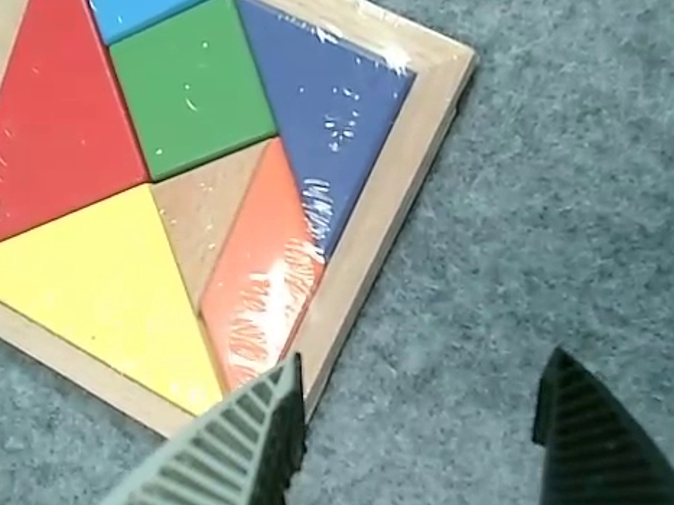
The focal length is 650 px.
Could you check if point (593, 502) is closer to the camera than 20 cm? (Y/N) Y
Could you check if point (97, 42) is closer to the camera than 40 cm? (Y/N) Y
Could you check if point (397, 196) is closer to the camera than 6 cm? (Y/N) N
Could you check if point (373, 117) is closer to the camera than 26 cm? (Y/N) Y
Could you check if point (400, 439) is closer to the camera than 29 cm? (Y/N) Y
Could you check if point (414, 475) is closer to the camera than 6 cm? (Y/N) N
